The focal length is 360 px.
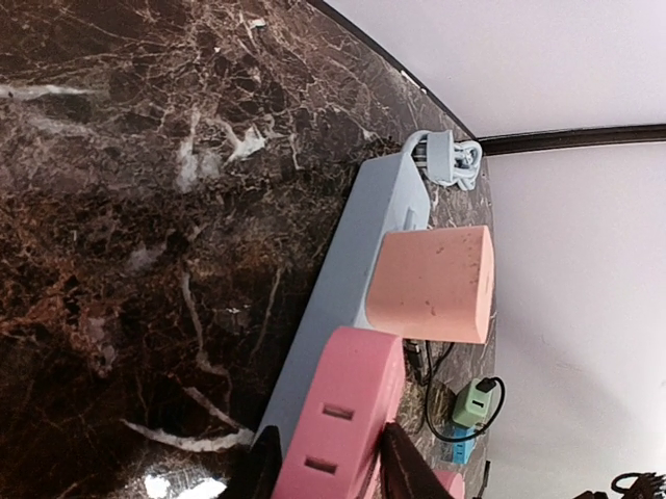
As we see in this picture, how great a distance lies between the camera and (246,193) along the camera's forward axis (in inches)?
4.78

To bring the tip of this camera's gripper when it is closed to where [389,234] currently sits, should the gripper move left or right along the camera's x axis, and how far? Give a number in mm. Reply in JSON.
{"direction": "right", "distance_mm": 24}

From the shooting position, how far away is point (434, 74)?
0.33 meters

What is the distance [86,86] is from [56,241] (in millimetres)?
41

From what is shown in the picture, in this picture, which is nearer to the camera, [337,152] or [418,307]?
[418,307]

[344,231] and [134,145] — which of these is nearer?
[134,145]

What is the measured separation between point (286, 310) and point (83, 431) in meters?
0.09

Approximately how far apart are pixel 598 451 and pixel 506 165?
26.95 inches

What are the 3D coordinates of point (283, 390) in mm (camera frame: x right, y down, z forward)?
(-15, 51, 124)

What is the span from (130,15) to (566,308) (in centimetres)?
77.3

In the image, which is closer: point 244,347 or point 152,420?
point 152,420

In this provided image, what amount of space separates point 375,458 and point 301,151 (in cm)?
11.9

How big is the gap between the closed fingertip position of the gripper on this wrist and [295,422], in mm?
26

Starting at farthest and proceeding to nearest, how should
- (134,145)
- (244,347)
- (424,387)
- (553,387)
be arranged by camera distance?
(553,387) → (424,387) → (244,347) → (134,145)

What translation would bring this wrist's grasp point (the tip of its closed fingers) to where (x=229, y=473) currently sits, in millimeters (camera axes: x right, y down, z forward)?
(-36, 25, 14)

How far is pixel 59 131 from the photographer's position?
6.8 centimetres

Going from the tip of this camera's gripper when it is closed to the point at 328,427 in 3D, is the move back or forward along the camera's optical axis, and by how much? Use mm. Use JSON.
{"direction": "back", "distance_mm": 21}

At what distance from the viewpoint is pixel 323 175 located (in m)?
0.16

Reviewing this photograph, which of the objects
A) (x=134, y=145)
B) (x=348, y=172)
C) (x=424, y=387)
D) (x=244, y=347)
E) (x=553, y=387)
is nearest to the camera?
(x=134, y=145)

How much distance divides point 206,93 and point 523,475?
0.97 meters

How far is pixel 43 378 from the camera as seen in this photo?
6.2 centimetres

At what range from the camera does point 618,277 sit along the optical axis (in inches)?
20.97

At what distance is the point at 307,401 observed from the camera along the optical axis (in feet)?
0.25

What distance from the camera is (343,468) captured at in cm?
6.6

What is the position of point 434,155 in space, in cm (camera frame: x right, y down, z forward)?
(7.0, -6.1, 21.4)

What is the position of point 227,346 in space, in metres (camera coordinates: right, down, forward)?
(-0.032, 0.031, 0.112)

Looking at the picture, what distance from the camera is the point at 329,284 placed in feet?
0.47
